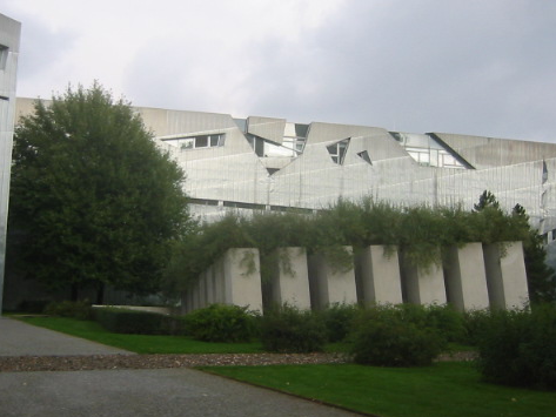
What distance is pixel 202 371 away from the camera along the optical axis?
1206 cm

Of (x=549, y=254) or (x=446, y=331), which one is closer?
(x=446, y=331)

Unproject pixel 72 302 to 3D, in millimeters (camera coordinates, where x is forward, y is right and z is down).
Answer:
(33908, -9884, 4521)

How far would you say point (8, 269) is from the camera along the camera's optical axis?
4097 centimetres

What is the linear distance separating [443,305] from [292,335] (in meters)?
6.35

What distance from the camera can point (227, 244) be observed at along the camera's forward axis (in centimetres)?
2291

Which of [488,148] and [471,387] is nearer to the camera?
[471,387]

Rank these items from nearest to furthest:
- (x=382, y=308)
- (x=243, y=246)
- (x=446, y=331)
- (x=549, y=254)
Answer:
(x=382, y=308) → (x=446, y=331) → (x=243, y=246) → (x=549, y=254)

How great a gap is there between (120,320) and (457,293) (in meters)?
11.2

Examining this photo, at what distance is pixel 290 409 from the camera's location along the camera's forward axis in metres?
8.61

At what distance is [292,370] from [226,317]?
6807 mm

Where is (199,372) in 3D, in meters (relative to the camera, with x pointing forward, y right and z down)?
(11.89, -1.31, 2.74)

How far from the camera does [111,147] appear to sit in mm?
35946

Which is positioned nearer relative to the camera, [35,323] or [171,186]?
[35,323]

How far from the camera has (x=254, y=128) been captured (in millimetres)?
49776

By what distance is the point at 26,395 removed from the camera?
8.98m

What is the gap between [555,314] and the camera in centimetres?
1132

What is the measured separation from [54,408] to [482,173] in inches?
1968

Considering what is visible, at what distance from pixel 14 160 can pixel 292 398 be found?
32.7m

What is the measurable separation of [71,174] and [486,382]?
27725mm

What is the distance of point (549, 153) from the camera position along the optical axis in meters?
57.1

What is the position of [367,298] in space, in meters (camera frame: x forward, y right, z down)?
(23.52, 2.91, 2.95)

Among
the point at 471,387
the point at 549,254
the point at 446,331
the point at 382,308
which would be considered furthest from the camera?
the point at 549,254
